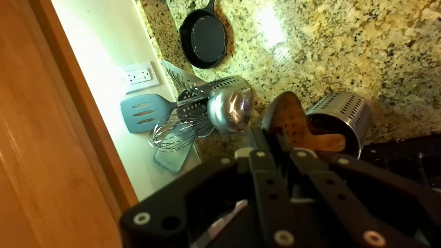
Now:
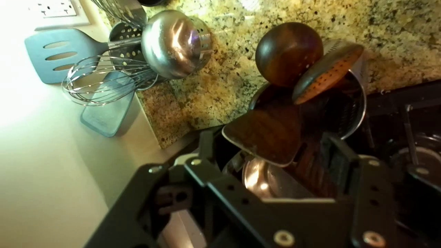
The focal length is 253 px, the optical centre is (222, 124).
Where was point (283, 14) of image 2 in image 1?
[311, 77]
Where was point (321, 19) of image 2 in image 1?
[342, 82]
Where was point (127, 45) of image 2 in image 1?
[189, 103]
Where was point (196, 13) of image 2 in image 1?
[240, 73]
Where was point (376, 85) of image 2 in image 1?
[392, 135]
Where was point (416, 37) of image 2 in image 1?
[422, 99]
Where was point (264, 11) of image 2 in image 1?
[295, 75]
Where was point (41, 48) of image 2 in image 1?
[131, 108]
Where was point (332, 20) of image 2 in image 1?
[352, 83]
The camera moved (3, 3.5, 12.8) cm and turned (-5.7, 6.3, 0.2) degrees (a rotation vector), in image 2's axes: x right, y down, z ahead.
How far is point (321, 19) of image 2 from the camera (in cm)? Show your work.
In image 1: (342, 82)
Lens distortion: small
With the camera's turn undone = (342, 82) rotated by (5.7, -6.3, -0.2) degrees = (311, 58)
Parallax in y = 58 - 19 = 39 px
Pixels from centre = 58 - 124 = -66 px
Depth = (focal length * move down - pixels from centre * move ahead) / parallax = (253 * 3.5 - (-66) * 12.8) / 39 = (885.5 - (-844.8)) / 39 = 1730.3 / 39 = 44.4 cm
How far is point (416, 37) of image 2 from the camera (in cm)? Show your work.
In image 1: (422, 99)
Lens distortion: small
With the camera's turn undone = (422, 99) rotated by (5.7, -6.3, -0.2) degrees = (383, 75)
Parallax in y = 75 - 37 = 38 px
Pixels from centre = 75 - 124 = -49 px
Depth = (focal length * move down - pixels from centre * move ahead) / parallax = (253 * 3.5 - (-49) * 12.8) / 38 = (885.5 - (-627.2)) / 38 = 1512.7 / 38 = 39.8 cm
